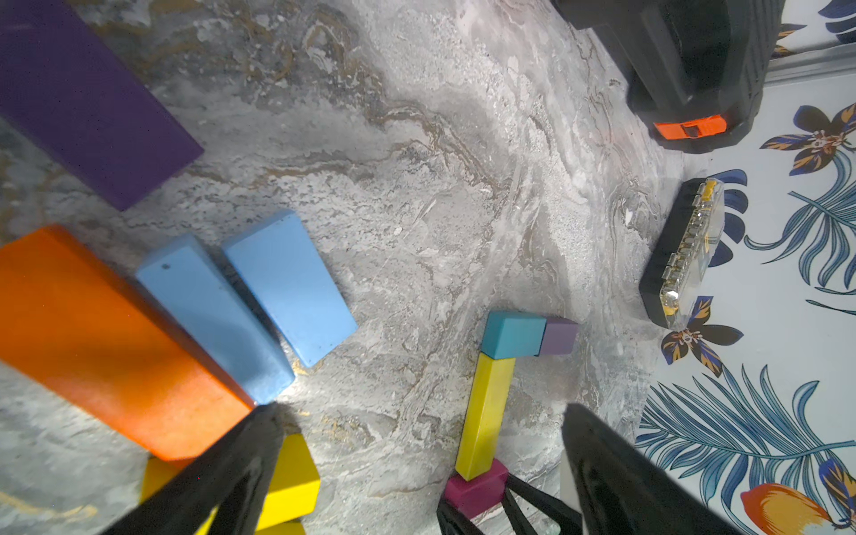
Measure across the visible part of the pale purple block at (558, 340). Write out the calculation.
Real span ~ 3.2 cm
Edges: (556, 355), (563, 318)
Span in pixels = sqrt((563 - 556)**2 + (355 - 318)**2) = 38 px
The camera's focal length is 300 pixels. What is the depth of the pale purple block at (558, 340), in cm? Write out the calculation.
Depth = focal length * real span / span in pixels = 300 * 3.2 / 38 = 25.3 cm
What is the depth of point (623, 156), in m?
0.318
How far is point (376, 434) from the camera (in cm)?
18.1
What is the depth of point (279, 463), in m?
0.129
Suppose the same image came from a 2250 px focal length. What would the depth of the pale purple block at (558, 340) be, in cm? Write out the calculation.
Depth = focal length * real span / span in pixels = 2250 * 3.2 / 38 = 189.5 cm
